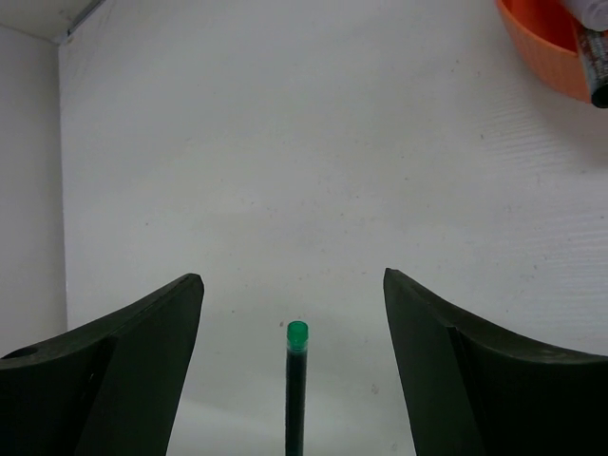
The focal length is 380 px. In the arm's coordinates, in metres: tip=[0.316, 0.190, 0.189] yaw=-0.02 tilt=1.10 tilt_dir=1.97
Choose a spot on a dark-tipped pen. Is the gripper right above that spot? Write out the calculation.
Dark-tipped pen: pixel (591, 58)
Where the gripper would land: (438, 269)
Offset right in the image ≈ 0.098 m
Offset up in the image ≈ 0.078 m
Image right, in the arm's axes = (cos(yaw), sin(yaw)) = (cos(-0.02), sin(-0.02)) = (1.000, -0.020)
Image up, in the arm's axes = (-sin(yaw), cos(yaw)) = (0.020, 1.000)
Move = offset right × image right + offset up × image up = 0.098 × (1.000, -0.020) + 0.078 × (0.020, 1.000) = (0.100, 0.076) m
New position = tip + move = (0.316, 0.190) + (0.100, 0.076) = (0.416, 0.266) m
Distance to move = √(0.100² + 0.076²) = 0.126 m
Lined up (within 0.02 m)? 0.126 ≥ 0.02, so no
